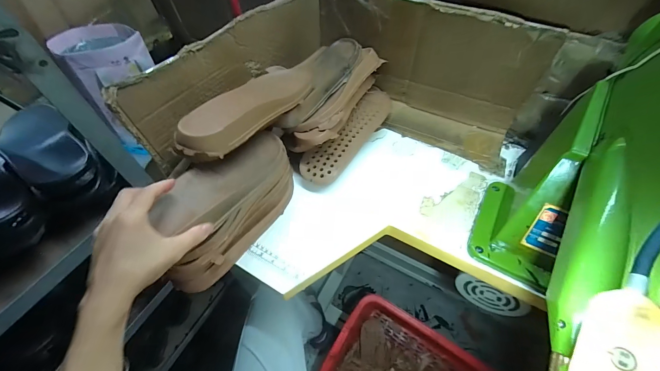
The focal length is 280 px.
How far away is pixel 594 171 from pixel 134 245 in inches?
20.91

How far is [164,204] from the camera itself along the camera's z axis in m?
0.364

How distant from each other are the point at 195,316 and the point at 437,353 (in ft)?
2.498

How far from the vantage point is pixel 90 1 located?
2.498 feet

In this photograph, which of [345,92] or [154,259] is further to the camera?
[345,92]

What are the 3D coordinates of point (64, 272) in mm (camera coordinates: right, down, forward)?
(-370, 121, 390)

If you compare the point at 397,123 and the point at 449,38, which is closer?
the point at 449,38

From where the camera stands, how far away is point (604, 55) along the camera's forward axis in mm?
469

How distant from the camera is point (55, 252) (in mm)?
412

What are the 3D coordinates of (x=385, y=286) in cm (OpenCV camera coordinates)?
(22.3, 40.8, 113.1)

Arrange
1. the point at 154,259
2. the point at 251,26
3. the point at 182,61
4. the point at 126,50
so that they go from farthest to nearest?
the point at 126,50 > the point at 251,26 > the point at 182,61 > the point at 154,259

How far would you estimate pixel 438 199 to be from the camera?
559mm

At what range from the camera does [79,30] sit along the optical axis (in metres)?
0.720

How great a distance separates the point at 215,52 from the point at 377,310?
3.044ft

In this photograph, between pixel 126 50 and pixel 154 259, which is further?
pixel 126 50

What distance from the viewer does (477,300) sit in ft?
2.008

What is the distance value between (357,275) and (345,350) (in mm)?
265

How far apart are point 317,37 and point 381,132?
0.281m

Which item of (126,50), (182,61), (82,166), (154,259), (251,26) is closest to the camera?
(154,259)

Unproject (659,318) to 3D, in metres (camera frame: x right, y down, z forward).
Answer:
(0.187, 0.075, 0.159)

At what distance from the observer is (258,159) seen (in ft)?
1.529

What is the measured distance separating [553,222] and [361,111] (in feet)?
1.341

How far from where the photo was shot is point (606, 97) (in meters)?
0.389
